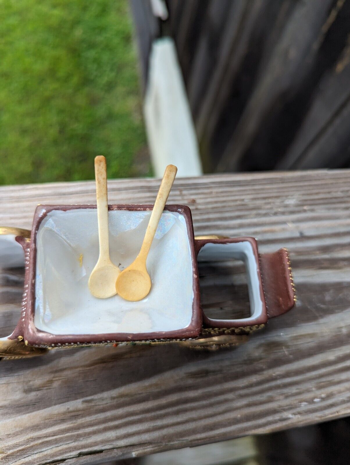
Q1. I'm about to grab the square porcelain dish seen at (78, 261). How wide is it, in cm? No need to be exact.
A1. Approx. 7 cm

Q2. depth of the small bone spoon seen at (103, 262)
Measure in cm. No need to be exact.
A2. Approx. 20 cm

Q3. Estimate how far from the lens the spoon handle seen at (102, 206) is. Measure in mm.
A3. Approx. 190 mm

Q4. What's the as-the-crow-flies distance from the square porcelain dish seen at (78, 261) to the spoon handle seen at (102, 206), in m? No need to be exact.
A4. Approx. 0.03 m

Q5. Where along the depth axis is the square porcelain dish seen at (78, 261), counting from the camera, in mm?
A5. Approx. 209 mm

